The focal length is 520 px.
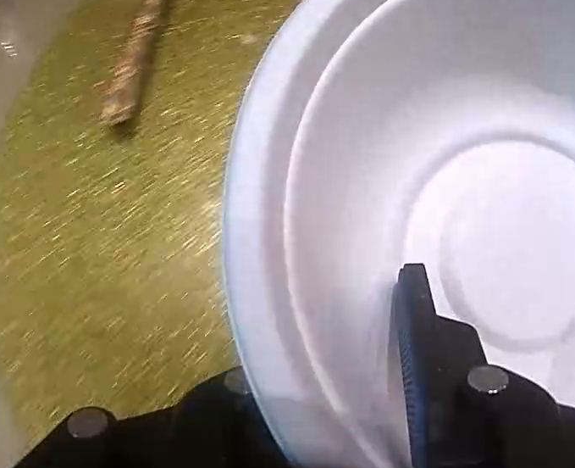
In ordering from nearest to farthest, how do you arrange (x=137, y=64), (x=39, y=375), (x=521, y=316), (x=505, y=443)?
(x=505, y=443)
(x=521, y=316)
(x=39, y=375)
(x=137, y=64)

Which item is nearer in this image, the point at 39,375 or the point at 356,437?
the point at 356,437

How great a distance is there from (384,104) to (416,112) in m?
0.01

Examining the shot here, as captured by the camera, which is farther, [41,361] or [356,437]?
[41,361]

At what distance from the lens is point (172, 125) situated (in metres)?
0.18

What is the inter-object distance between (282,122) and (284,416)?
4.8cm

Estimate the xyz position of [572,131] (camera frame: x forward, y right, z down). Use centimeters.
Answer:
(13.2, 8.2, -2.8)

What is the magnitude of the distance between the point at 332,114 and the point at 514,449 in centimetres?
6.9

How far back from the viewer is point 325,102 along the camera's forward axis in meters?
0.10

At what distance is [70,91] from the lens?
185 mm

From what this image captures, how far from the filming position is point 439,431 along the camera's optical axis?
0.07 m

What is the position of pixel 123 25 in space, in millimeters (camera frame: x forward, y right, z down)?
(193, -69, -81)

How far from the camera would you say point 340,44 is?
9.7cm

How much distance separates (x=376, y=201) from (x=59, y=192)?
11.6 cm

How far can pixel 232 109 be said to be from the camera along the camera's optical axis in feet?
0.60

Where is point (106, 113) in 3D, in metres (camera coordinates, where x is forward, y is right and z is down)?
(0.177, -0.066, -0.041)

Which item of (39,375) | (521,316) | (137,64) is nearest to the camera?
(521,316)

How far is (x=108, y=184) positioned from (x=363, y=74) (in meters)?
0.11

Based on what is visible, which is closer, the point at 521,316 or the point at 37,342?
the point at 521,316

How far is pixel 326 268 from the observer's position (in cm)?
10.3

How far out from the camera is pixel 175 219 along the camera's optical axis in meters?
0.17

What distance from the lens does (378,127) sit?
11.7 cm
